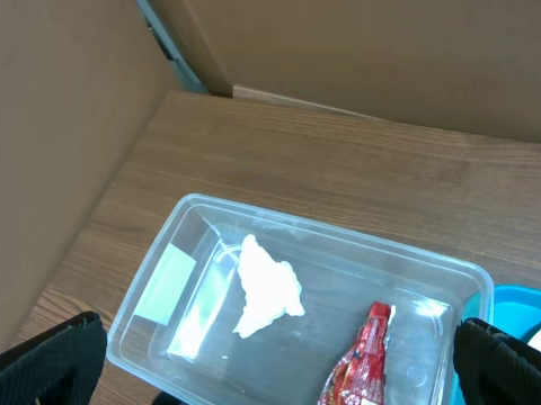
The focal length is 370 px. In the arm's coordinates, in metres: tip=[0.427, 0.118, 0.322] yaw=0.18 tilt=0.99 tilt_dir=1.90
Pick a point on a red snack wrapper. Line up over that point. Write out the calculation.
Red snack wrapper: at (354, 387)
Going straight down, the gripper lands at: (344, 389)
Error right in the picture ≈ 0.010 m
Error up in the picture ≈ 0.002 m
Picture right, in the arm's axes = (cos(yaw), sin(yaw)) = (cos(0.18), sin(0.18)) = (0.984, 0.179)
Picture up, in the arm's axes = (-sin(yaw), cos(yaw)) = (-0.179, 0.984)
Move = error right * picture right + error up * picture up = 0.010 * (0.984, 0.179) + 0.002 * (-0.179, 0.984) = (0.009, 0.004) m
New position = tip + move = (0.427, 0.118) + (0.009, 0.004) = (0.436, 0.122) m
Distance to move = sqrt(0.009^2 + 0.004^2) = 0.010 m
Lined up to begin with (within 0.02 m)? 0.010 < 0.02, so yes
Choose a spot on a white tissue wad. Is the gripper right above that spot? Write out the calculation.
White tissue wad: at (269, 281)
Going straight down, the gripper lands at: (344, 389)
Error right in the picture ≈ -0.072 m
Error up in the picture ≈ 0.103 m
Picture right, in the arm's axes = (cos(yaw), sin(yaw)) = (cos(0.18), sin(0.18)) = (0.984, 0.179)
Picture up, in the arm's axes = (-sin(yaw), cos(yaw)) = (-0.179, 0.984)
Move = error right * picture right + error up * picture up = -0.072 * (0.984, 0.179) + 0.103 * (-0.179, 0.984) = (-0.089, 0.088) m
New position = tip + move = (0.427, 0.118) + (-0.089, 0.088) = (0.338, 0.206) m
Distance to move = sqrt((-0.089)^2 + 0.088^2) = 0.125 m
Lined up (within 0.02 m)? 0.125 >= 0.02, so no
